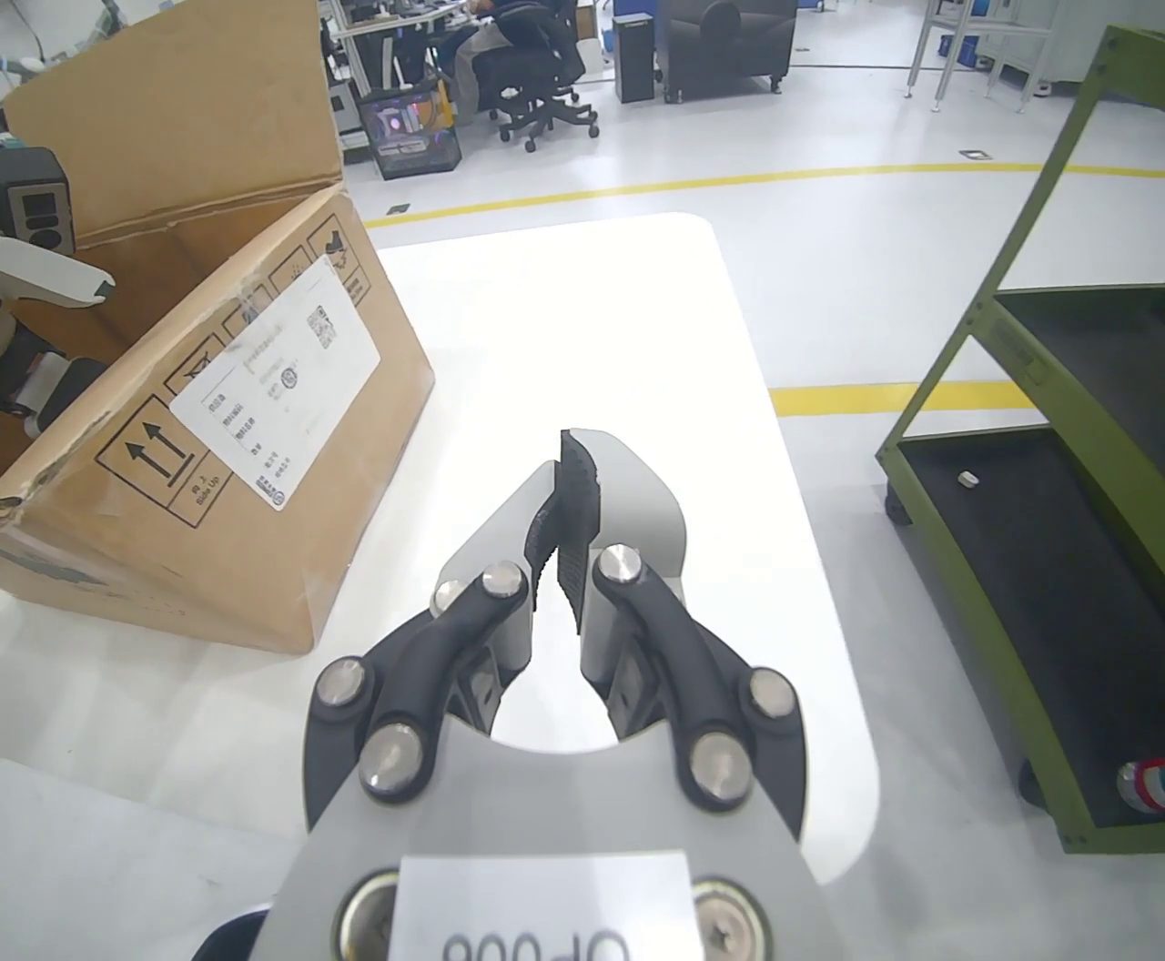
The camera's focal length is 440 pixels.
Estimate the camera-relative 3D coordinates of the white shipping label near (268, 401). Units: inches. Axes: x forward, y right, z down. [8.4, -5.8, -1.2]
